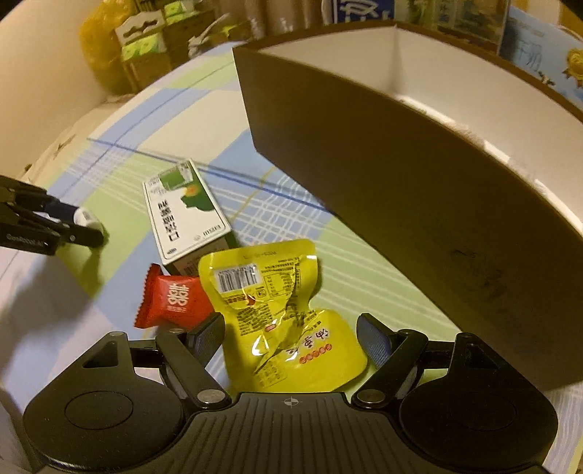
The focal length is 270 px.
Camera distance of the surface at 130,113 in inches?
15.5 inches.
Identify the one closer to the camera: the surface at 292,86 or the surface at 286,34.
The surface at 292,86.
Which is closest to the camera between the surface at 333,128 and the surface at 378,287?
The surface at 333,128.
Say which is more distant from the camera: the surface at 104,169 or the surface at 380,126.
The surface at 104,169.
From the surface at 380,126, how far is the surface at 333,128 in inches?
1.6 inches.
